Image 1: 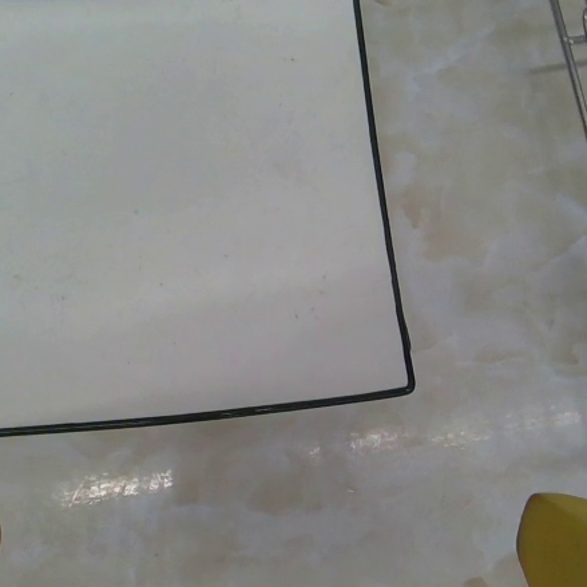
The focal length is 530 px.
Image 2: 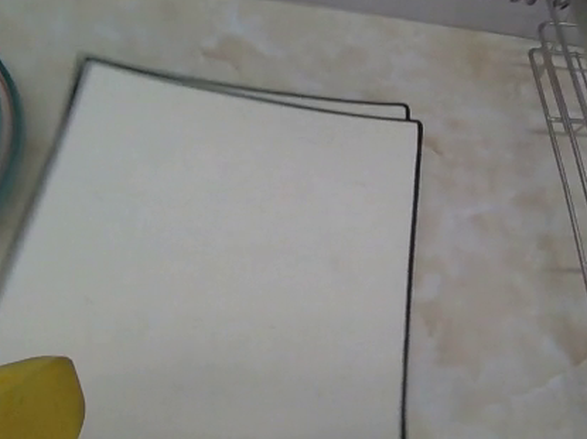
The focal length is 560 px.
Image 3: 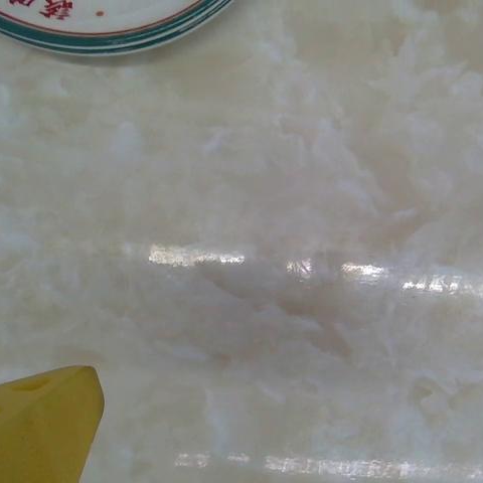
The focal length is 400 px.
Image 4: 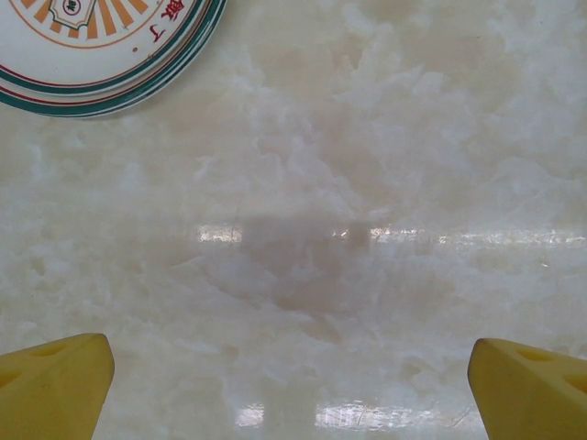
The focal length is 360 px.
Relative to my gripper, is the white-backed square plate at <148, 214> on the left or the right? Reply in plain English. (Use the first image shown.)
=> Confirmed: left.
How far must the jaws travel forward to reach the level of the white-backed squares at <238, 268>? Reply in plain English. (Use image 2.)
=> 7.9 in from the fingertips.
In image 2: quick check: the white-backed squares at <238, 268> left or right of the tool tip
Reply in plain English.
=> Looks like left.
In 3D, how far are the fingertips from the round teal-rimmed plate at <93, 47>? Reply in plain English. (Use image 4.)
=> The round teal-rimmed plate at <93, 47> is 8.8 in away.
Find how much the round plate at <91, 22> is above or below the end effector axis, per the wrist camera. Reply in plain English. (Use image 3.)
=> Nudge it 3.4 in up.
